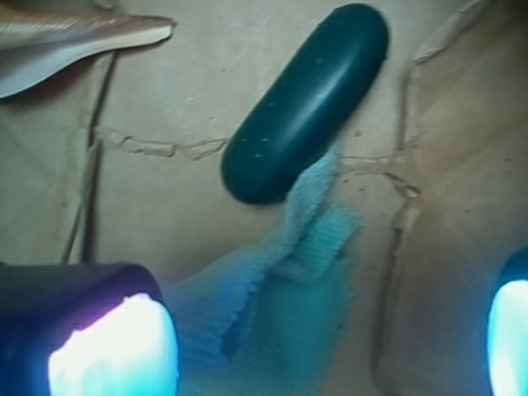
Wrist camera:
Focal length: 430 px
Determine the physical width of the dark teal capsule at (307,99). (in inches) 1.0 inches
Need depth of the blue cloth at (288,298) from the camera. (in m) 0.134 metres
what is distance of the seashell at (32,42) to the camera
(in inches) 4.9 inches
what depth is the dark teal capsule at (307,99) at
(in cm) 12.6 centimetres
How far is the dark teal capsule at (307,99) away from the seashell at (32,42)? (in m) 0.084 metres
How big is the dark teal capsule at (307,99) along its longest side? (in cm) 7.2 centimetres
